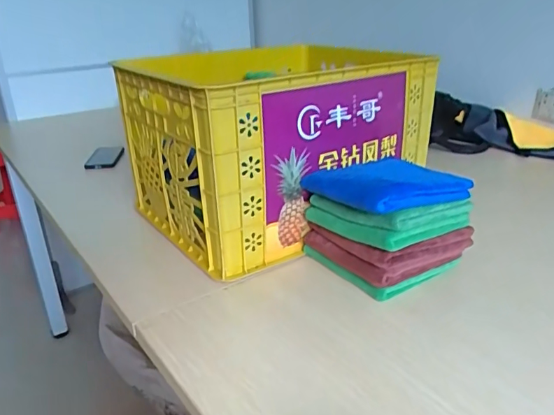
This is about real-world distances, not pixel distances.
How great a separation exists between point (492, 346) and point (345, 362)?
17.5 cm

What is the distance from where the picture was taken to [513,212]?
50.51 inches

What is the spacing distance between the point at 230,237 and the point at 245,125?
16.2cm

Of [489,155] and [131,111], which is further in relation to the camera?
[489,155]

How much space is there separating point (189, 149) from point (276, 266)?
0.226 metres

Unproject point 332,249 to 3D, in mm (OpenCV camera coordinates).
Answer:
(83, 63, 705)

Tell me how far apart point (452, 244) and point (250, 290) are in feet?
0.974

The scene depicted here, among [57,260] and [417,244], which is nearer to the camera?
[417,244]

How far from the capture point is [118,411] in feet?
4.601

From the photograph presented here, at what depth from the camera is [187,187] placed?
0.721 m

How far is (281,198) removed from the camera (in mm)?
708

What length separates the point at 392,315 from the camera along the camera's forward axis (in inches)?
24.04

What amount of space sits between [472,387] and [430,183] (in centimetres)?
25.4

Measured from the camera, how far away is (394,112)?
810 mm

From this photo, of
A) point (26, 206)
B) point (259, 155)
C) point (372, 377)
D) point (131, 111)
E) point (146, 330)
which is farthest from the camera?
point (26, 206)

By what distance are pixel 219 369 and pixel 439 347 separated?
0.256 metres

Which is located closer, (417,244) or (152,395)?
(417,244)

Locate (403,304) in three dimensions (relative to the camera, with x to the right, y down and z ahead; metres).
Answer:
(0.174, 0.133, 0.645)

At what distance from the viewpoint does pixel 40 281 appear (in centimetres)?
199.0

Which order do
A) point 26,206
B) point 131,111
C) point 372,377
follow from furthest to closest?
point 26,206
point 131,111
point 372,377

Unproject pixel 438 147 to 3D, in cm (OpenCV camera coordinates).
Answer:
(49.5, -18.5, 143.7)

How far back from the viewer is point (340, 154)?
0.759 m

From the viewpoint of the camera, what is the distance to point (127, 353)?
1.410 metres
